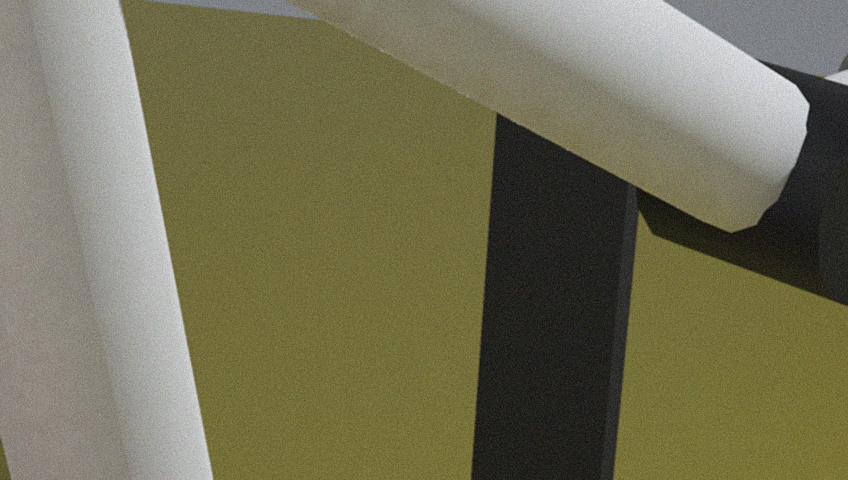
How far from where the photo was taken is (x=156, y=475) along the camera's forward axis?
60.0 centimetres

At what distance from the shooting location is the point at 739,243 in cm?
74.0

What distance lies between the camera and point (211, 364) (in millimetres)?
3238

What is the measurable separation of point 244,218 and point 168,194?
0.184 metres

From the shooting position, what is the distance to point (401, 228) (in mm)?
3848

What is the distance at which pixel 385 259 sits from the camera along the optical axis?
3697 millimetres

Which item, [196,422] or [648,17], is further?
[648,17]

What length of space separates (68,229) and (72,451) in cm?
6.9

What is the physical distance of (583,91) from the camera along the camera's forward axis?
25.58 inches

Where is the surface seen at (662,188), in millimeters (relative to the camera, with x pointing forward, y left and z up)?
(707, -78, 17)

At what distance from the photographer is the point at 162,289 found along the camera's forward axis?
0.585 metres

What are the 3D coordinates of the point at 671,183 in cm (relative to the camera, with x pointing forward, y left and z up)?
(70.1, -8.1, 1.8)

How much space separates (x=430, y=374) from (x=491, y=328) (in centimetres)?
122.8

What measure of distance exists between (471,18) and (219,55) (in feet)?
14.059

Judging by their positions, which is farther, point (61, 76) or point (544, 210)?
point (544, 210)

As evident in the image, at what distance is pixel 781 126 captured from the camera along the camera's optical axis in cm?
71.1

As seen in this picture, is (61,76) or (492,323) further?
(492,323)

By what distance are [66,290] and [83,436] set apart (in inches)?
1.81

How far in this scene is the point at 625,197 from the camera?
1.955m

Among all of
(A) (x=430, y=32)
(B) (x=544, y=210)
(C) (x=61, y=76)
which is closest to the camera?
(C) (x=61, y=76)

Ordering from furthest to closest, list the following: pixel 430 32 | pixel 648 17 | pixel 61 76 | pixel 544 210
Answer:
1. pixel 544 210
2. pixel 648 17
3. pixel 430 32
4. pixel 61 76

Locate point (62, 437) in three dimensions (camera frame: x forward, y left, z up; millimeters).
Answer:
(586, 99, -54)

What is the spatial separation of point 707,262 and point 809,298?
0.215 m
